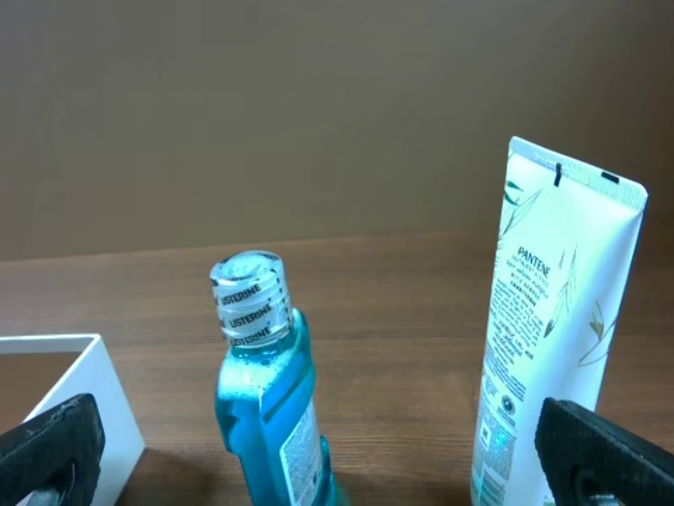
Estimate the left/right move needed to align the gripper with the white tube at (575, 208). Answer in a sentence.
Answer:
The lateral offset of the white tube from the gripper fingertips is 81 millimeters to the right.
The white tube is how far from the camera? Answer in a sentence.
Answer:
The distance between the lens and the white tube is 152 millimeters.
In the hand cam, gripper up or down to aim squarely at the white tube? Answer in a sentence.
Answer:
Pointing the TCP at the white tube means moving it in the image up.
